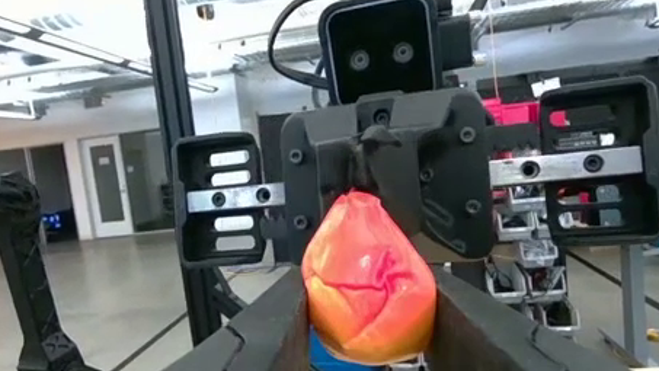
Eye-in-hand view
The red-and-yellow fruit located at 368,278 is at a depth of 4 inches.
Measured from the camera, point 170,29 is 23 inches away.
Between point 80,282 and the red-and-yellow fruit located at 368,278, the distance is 227 inches.
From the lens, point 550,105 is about 7 inches away.
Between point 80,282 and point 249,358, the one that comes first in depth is point 249,358.
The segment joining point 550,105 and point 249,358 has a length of 6 inches.
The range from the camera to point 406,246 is 4 inches.
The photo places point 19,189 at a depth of 22 inches.
